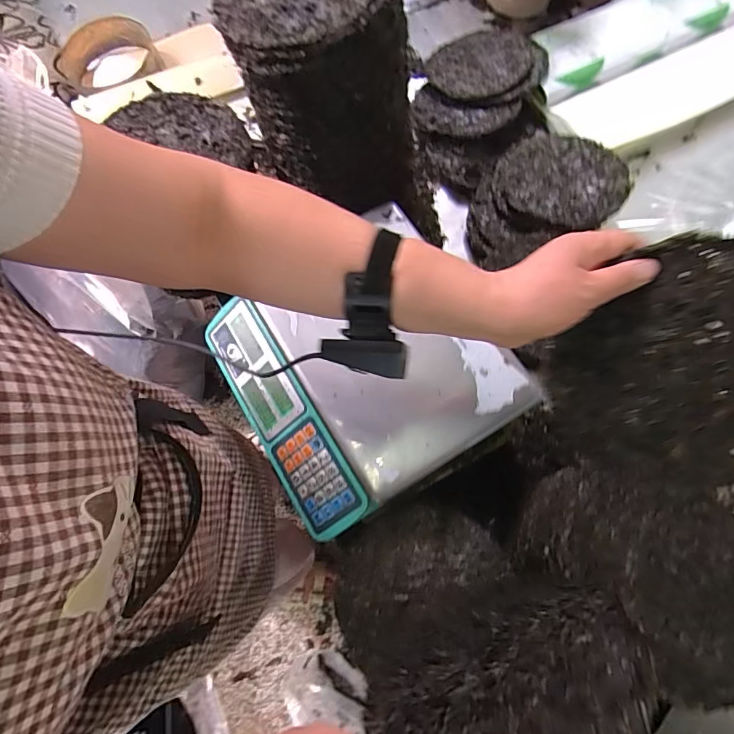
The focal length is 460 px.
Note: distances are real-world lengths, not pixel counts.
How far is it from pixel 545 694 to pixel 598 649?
4.8 centimetres

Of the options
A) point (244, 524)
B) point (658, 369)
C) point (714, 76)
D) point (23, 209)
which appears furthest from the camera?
point (714, 76)

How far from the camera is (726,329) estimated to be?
327mm

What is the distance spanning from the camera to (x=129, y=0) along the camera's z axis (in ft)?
3.805

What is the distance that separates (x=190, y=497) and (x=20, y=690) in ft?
0.672

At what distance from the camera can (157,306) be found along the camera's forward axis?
103.1 cm

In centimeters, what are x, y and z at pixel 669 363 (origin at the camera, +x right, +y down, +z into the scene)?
(23.0, -0.3, 34.7)

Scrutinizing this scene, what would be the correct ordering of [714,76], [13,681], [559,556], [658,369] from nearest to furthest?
[13,681] < [658,369] < [559,556] < [714,76]

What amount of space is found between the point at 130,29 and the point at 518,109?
763mm

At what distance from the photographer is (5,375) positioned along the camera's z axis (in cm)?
18.7

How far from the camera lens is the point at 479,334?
1.145 feet

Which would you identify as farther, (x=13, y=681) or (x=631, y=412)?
(x=631, y=412)

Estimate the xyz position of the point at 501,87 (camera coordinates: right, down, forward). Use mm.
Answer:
(244, -506, 826)

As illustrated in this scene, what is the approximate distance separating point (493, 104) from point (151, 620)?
36.20 inches

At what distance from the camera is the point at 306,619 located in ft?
3.877

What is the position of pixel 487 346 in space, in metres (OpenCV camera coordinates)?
(0.142, -0.024, 0.539)

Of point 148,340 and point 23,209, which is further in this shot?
point 148,340

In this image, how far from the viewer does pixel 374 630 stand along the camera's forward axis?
50.7cm

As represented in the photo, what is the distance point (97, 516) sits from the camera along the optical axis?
0.726ft

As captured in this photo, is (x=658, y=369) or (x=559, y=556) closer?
(x=658, y=369)

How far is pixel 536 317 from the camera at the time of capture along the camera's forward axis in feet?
1.072

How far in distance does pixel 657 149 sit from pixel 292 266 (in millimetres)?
862

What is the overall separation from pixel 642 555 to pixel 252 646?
1.044m
